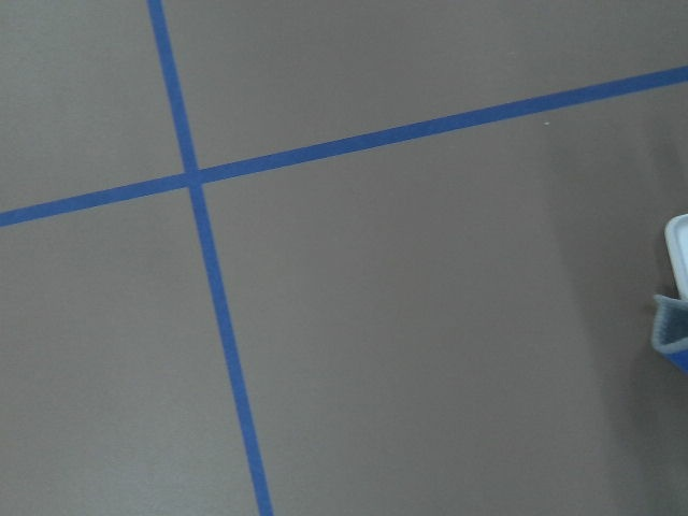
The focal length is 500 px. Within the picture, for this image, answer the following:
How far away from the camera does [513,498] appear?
1.132ft

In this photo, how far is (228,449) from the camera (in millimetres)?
356

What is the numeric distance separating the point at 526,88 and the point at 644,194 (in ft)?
0.344

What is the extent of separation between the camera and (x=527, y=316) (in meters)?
0.339

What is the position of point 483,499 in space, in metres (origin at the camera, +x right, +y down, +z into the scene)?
(0.096, 0.165, 0.346)

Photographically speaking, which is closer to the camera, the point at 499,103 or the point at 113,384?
the point at 499,103

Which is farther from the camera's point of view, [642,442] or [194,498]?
[194,498]

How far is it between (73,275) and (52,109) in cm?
11.9

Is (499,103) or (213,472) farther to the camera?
(213,472)

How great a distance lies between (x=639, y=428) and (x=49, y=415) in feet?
1.361

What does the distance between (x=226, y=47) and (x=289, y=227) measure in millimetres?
130

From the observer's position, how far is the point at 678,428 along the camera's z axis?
336mm

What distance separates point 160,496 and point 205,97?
286 mm

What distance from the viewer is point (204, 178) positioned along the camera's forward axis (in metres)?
0.348

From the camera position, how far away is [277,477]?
35.5 cm

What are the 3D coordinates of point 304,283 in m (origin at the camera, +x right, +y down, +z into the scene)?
(-0.028, 0.016, 0.347)

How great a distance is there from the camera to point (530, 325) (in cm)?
33.9

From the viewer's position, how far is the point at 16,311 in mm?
361

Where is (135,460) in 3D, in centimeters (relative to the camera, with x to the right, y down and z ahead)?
(-15.1, 14.4, 36.1)

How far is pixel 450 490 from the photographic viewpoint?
34.8 centimetres

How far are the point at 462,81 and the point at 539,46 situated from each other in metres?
0.054
